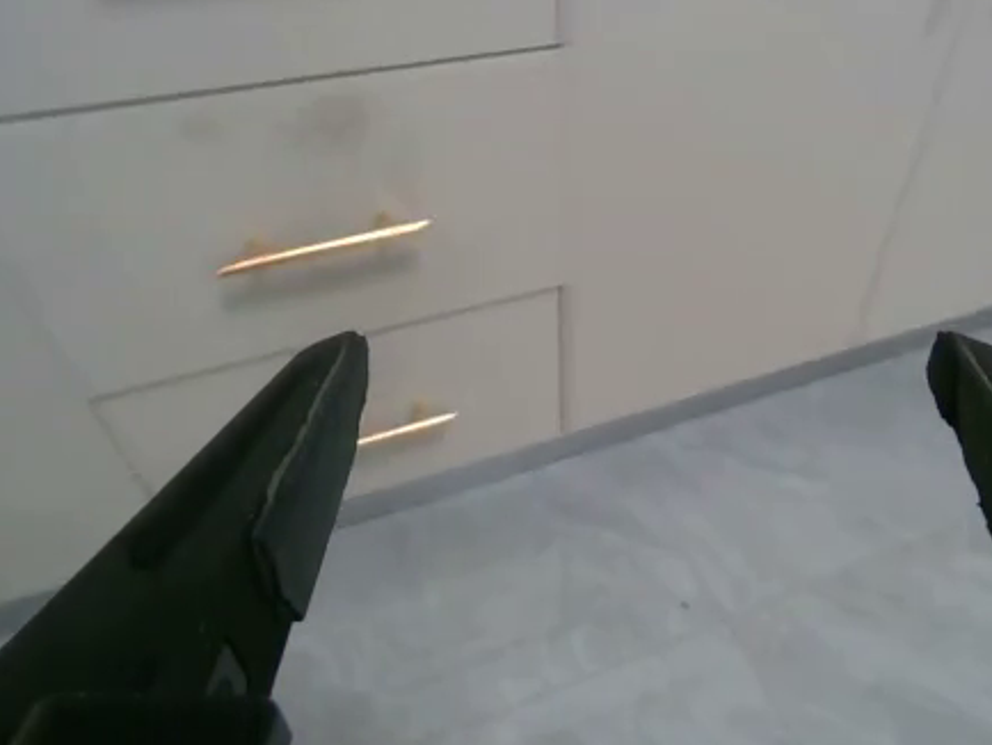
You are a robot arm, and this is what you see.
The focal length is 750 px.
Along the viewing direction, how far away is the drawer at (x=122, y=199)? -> The camera's distance to the drawer at (x=122, y=199) comes out to 19.5 inches.
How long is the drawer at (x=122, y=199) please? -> Lengthwise, the drawer at (x=122, y=199) comes in at around 15.4 inches.
